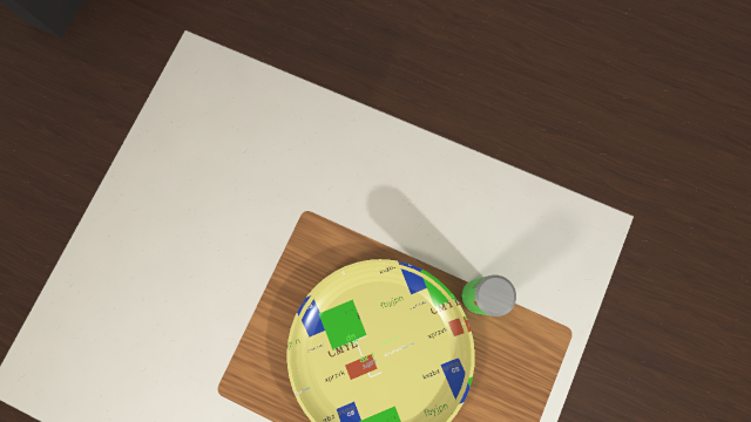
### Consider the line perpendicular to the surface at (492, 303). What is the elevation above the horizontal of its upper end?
90°

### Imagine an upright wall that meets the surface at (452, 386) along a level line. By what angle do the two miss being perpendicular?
31°

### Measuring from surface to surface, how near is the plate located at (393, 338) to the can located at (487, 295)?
0.8cm

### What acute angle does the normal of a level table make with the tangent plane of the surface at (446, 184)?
90°

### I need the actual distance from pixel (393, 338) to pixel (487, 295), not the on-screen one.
18.8cm

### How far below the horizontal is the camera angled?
80°

